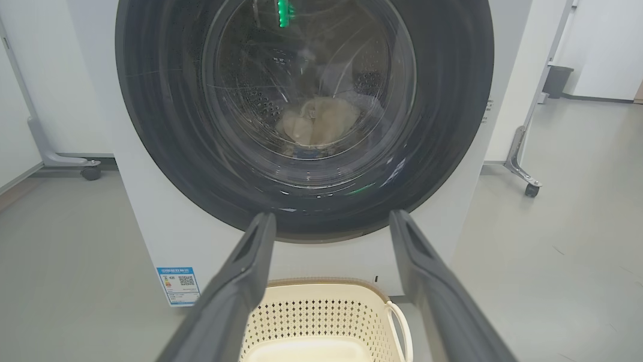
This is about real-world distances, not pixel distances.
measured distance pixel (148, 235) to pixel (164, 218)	54 mm.
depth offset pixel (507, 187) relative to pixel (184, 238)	738 mm.
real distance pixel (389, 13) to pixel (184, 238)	486 mm.
